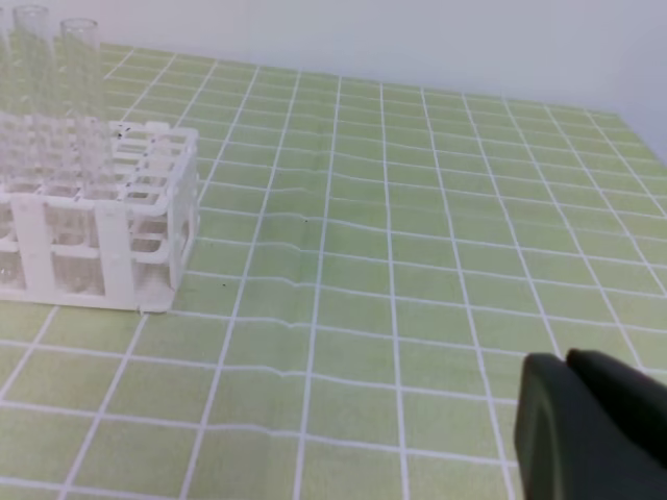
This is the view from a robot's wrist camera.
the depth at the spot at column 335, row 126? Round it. 73 cm.
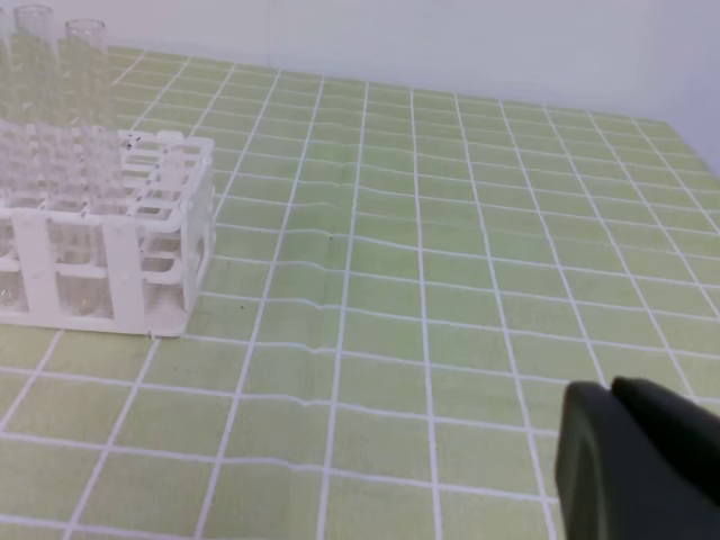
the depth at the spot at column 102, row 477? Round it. 33 cm.
